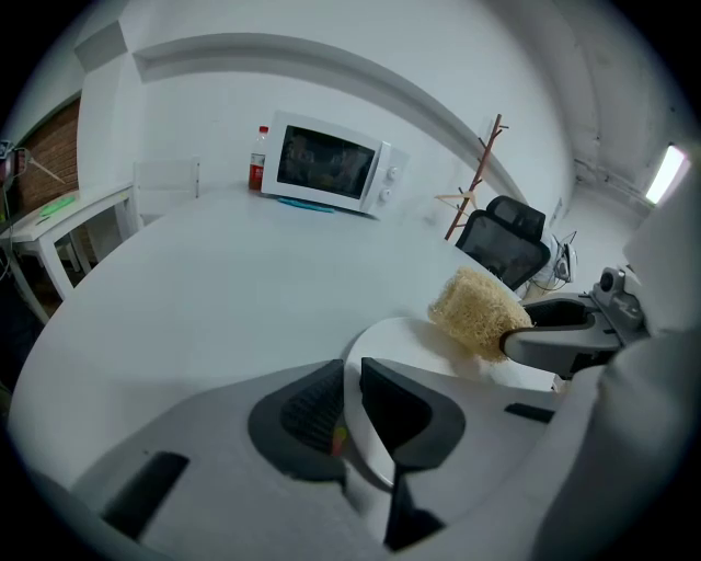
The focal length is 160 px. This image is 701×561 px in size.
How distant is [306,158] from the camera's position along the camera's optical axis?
0.400 meters

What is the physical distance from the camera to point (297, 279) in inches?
7.12

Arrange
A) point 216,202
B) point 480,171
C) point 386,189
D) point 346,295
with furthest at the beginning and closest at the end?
point 480,171 > point 386,189 > point 216,202 > point 346,295

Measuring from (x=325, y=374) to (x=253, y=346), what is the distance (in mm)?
59

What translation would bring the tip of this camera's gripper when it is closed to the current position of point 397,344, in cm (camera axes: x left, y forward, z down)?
(-3.1, 2.2, 0.2)

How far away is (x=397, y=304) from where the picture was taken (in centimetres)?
19.5

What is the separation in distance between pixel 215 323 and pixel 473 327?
0.210 m

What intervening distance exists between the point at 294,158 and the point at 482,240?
1028mm

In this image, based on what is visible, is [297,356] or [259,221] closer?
[297,356]

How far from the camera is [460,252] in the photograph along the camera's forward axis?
62.8 centimetres

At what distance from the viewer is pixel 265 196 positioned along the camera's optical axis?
458mm

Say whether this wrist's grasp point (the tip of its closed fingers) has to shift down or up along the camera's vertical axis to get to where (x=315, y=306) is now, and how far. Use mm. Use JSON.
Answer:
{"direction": "up", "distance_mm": 28}

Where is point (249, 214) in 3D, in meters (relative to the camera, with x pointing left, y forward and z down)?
(0.217, 0.306, -0.140)

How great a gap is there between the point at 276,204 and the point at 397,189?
39.9 cm

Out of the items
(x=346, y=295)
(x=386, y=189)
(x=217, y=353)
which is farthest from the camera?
(x=386, y=189)

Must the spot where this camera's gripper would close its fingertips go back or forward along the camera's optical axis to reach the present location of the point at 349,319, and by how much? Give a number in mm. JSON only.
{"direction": "forward", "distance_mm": 44}

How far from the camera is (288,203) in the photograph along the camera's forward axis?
44.1 centimetres

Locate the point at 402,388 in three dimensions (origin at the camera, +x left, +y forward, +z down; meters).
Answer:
(-0.024, 0.068, 0.051)

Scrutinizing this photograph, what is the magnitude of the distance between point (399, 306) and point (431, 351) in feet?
0.223

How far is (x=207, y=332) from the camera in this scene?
9.8 cm

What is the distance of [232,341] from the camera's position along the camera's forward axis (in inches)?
3.99

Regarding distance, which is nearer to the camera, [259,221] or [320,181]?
[259,221]

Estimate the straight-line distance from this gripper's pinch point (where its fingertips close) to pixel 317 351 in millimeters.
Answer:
34

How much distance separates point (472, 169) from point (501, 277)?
971 mm

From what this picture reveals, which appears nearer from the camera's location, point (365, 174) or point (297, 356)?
point (297, 356)

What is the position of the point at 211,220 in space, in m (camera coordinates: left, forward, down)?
(0.253, 0.240, -0.108)

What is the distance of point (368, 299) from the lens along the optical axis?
187 millimetres
